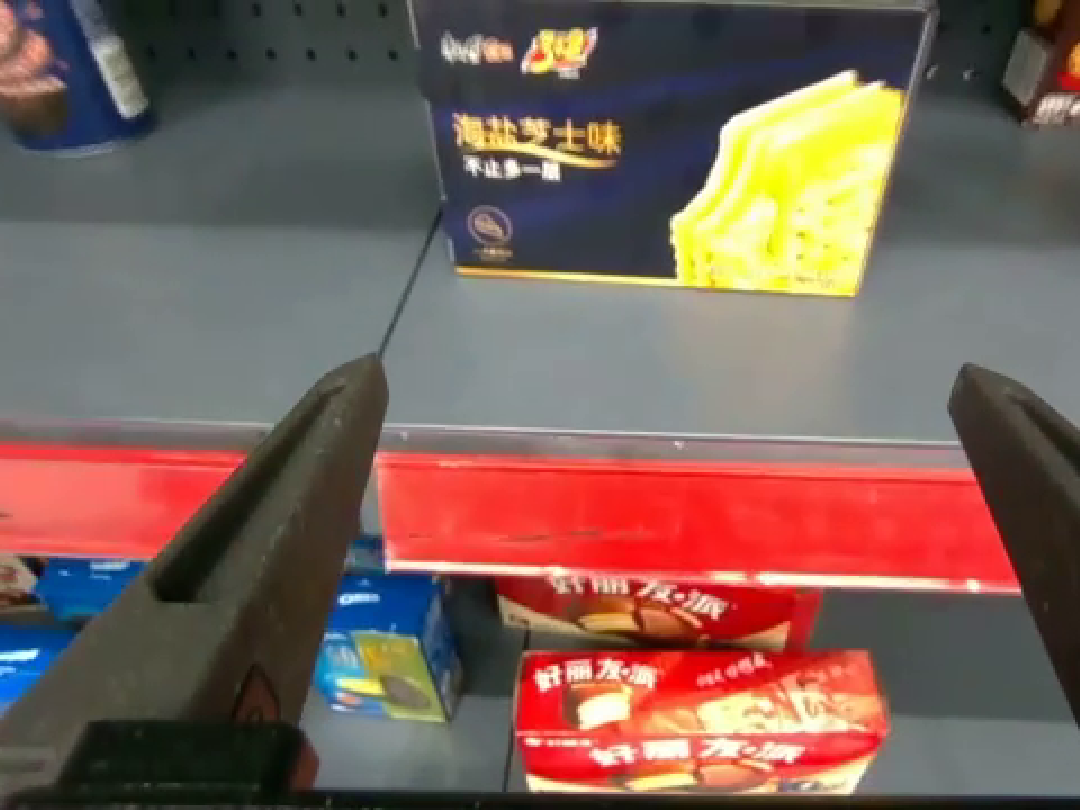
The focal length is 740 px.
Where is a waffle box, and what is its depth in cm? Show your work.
Location: (667, 133)
Opposite edges: (437, 148), (894, 148)
Span in pixels = 894 − 437 = 457 px
Real span ≈ 16.5 cm
Distance from the camera = focal length × real span ÷ span in pixels = 740 × 16.5 ÷ 457 = 26.7 cm
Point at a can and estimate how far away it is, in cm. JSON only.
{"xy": [43, 46], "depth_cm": 34.8}
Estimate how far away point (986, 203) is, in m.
0.361
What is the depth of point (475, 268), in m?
0.307
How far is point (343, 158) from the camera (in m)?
0.383
